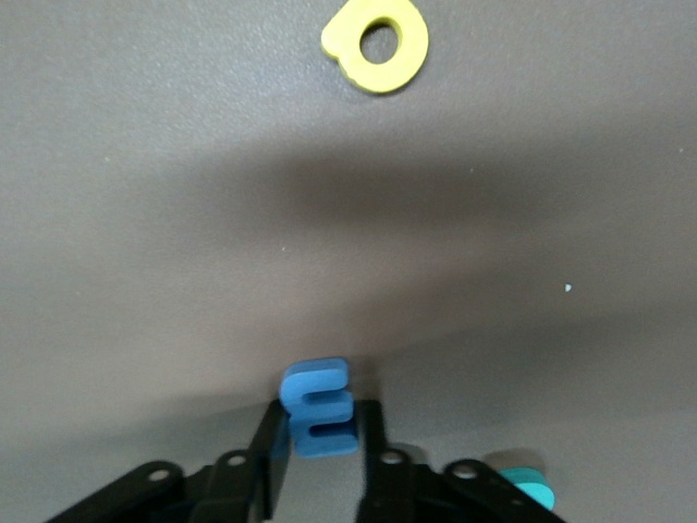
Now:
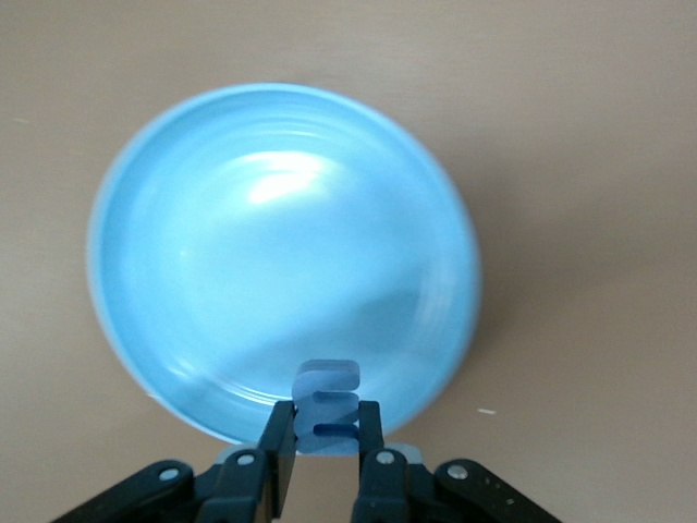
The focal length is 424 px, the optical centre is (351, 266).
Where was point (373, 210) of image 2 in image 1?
out of view
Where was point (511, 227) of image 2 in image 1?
out of view
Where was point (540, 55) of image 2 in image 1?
out of view
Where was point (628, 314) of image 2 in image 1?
[69, 338]
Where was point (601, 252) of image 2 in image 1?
[0, 227]
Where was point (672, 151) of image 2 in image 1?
[92, 68]
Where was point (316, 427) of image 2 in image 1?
moved
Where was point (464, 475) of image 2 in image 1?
on the gripper
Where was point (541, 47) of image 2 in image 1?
out of view
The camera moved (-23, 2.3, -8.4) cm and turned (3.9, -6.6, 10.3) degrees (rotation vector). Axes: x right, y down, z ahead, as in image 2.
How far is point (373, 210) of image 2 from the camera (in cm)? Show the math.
In image 1: out of view, so can't triangulate
Estimated depth ~ 21.9 cm
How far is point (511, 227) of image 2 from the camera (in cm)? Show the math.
In image 1: out of view, so can't triangulate
Estimated depth ~ 22.6 cm
